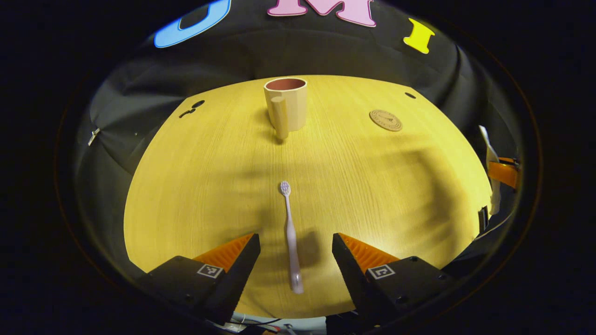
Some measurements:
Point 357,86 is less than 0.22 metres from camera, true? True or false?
false
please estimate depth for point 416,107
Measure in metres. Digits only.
0.369
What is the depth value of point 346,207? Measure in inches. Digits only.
7.4
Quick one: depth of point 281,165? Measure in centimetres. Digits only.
23.2
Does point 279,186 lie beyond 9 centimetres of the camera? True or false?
true
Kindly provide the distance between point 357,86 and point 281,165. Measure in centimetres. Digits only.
45.4
